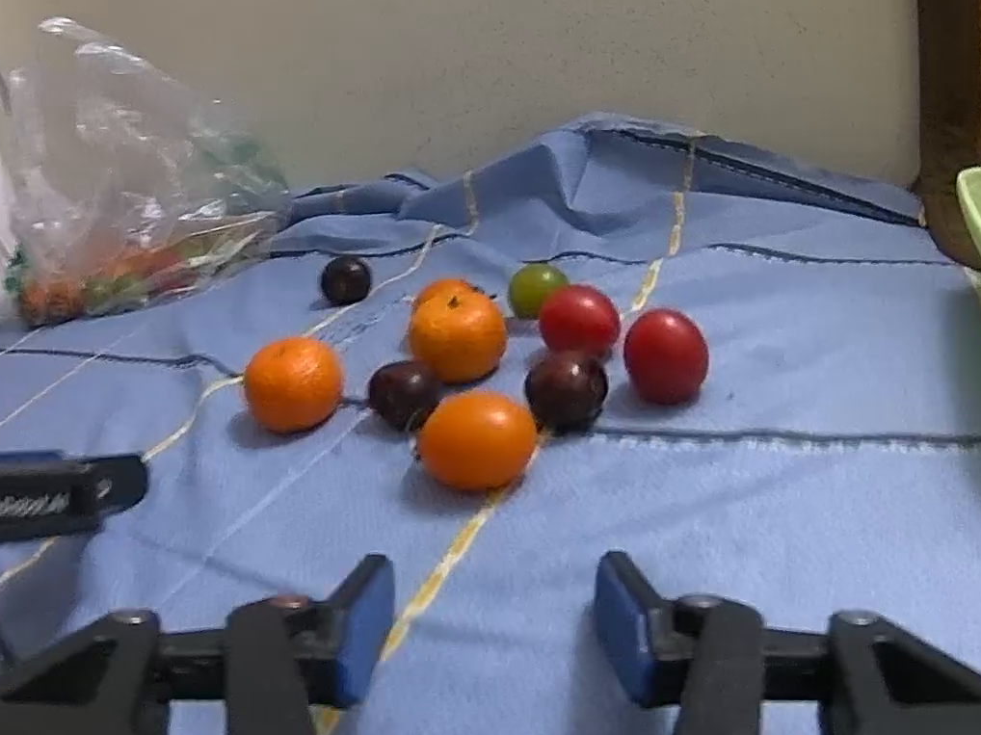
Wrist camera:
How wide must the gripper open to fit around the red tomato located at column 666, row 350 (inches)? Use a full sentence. To fit around the red tomato located at column 666, row 350, the fingers should spread 1.1in.
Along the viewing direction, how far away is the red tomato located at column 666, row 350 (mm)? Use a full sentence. In camera coordinates, the red tomato located at column 666, row 350 has a depth of 225mm.
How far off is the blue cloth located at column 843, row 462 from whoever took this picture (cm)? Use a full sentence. The camera is separated from the blue cloth located at column 843, row 462 by 18.9cm.
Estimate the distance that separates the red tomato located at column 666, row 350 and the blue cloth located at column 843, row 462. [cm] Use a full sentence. A string stretched from the red tomato located at column 666, row 350 to the blue cloth located at column 843, row 462 would measure 6.7cm.
